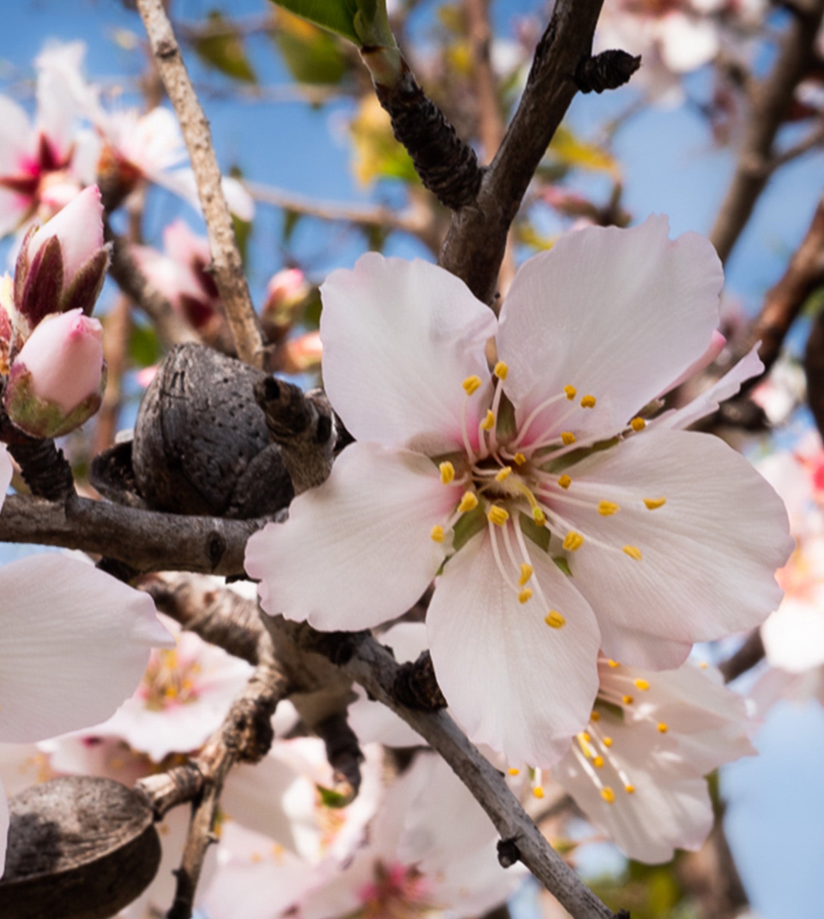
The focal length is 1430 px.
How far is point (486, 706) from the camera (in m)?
0.11
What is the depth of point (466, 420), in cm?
11.5
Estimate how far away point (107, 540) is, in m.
0.10
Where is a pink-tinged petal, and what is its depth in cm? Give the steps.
Pixel: (675, 544)
Edges: (675, 432), (675, 665)
Size in pixels = 665 - 432 = 233 px
Actual size ~ 1.8 cm
Distance from the camera = focal length * actual size / size in pixels = 1430 * 1.8 / 233 = 11.0 cm
